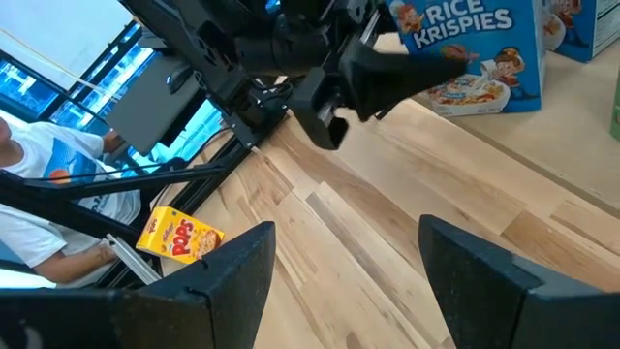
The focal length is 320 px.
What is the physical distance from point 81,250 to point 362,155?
0.953 metres

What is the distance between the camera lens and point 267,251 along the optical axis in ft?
0.326

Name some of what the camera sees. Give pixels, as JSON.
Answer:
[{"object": "person", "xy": [40, 174]}]

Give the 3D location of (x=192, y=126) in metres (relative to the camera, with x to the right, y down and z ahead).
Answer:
(-0.359, -0.142, 0.916)

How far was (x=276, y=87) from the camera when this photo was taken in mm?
698

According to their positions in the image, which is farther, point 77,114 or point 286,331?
point 77,114

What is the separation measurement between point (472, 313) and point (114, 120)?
1.248 meters

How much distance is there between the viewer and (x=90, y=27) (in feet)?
8.224

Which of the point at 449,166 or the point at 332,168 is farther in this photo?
the point at 332,168

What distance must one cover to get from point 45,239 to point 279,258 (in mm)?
833

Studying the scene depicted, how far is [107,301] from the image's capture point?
35 millimetres

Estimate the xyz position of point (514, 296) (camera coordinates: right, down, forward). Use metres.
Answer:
(0.039, 0.024, 0.061)

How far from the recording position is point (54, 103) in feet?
8.350

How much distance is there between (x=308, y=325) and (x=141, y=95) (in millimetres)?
996

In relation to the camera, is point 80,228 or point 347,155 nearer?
point 347,155

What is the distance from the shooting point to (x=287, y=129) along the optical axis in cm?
64.7

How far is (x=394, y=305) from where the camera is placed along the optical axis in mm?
354

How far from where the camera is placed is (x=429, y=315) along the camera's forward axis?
0.329 m
